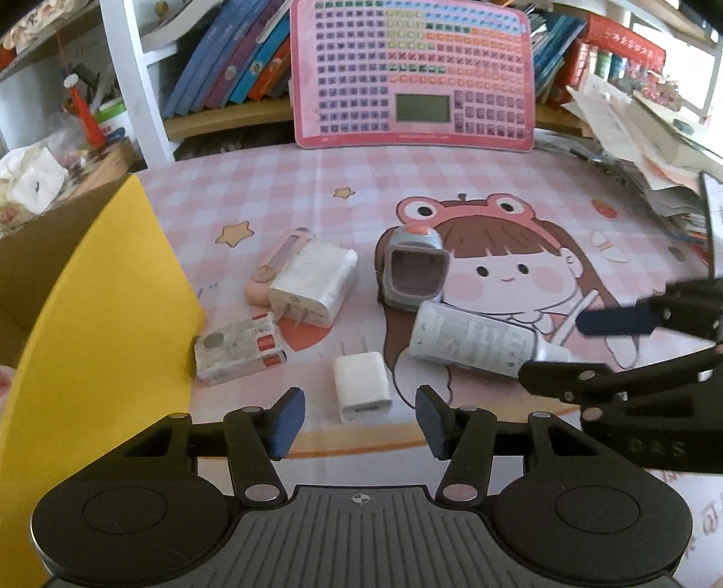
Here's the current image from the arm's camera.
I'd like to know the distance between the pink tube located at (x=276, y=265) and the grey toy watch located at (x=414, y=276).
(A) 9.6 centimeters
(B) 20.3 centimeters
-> A
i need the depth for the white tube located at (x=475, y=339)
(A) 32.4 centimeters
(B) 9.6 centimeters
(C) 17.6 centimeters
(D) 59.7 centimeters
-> C
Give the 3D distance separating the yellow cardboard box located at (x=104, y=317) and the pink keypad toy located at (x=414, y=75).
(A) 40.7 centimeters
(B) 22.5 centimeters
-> A
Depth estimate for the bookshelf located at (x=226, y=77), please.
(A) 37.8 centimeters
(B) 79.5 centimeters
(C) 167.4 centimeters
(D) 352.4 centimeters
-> A
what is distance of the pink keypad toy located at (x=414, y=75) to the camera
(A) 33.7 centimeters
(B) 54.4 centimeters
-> A
